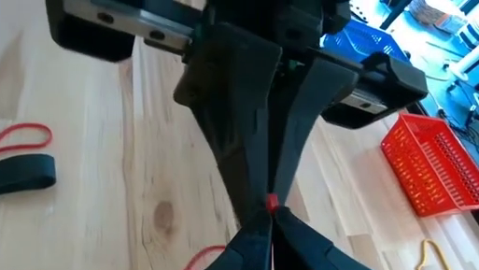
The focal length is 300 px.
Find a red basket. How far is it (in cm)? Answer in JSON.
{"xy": [425, 132], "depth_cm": 48.1}
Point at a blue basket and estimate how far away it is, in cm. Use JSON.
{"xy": [361, 40], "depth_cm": 59.8}
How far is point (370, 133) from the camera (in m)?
0.474
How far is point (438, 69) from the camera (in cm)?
340.9
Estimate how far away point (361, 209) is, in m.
0.369
